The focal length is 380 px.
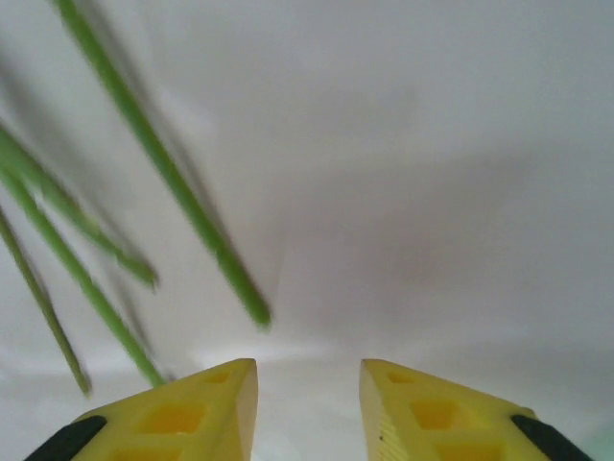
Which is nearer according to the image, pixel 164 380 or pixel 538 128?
pixel 538 128

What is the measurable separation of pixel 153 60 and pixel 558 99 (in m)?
0.103

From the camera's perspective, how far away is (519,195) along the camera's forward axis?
9.7cm

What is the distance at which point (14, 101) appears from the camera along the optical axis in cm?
11.7

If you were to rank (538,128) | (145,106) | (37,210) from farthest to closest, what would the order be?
(37,210) → (145,106) → (538,128)

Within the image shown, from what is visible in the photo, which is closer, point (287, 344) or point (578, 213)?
point (578, 213)

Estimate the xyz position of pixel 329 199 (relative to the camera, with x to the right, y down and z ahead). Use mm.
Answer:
(6, -10, 109)

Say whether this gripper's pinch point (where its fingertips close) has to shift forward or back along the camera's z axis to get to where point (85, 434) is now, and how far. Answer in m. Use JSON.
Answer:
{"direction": "back", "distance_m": 0.034}

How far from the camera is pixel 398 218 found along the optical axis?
10.7cm

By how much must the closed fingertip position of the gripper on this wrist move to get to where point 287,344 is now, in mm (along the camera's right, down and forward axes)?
(-8, 5, 45)

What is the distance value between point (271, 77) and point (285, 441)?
0.481 ft

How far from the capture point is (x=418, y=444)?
5.7cm

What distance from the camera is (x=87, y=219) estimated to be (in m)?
0.132

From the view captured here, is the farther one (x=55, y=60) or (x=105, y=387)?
(x=105, y=387)

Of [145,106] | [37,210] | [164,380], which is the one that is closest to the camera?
[145,106]

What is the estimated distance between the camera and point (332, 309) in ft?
0.416

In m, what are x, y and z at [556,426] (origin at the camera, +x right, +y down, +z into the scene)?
(0.085, 0.065, 0.127)

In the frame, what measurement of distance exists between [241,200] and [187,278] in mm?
39

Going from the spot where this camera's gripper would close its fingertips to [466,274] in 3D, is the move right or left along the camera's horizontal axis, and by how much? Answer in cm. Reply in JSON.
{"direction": "right", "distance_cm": 4.6}

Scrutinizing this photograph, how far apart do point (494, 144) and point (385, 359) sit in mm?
78

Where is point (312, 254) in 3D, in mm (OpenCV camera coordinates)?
(2, 6, 119)

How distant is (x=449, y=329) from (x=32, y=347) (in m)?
0.184

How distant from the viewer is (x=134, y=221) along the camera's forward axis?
128mm

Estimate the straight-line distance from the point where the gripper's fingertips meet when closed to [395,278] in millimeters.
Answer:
41

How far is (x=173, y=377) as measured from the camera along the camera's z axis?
16.2 cm

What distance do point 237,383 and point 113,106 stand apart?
0.088 meters

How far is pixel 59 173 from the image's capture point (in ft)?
0.413
